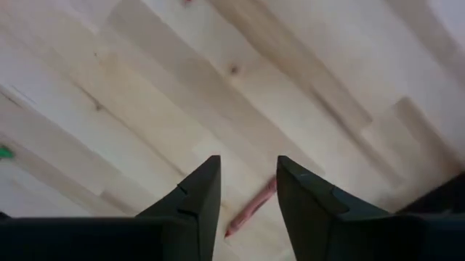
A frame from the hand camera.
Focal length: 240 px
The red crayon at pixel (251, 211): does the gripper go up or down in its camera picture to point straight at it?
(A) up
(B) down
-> (B) down
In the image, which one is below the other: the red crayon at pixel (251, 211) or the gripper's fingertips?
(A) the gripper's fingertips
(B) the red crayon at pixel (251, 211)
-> (B) the red crayon at pixel (251, 211)
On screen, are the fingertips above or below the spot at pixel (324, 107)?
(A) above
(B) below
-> (B) below
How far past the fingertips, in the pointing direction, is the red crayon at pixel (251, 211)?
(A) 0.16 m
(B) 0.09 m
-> (B) 0.09 m
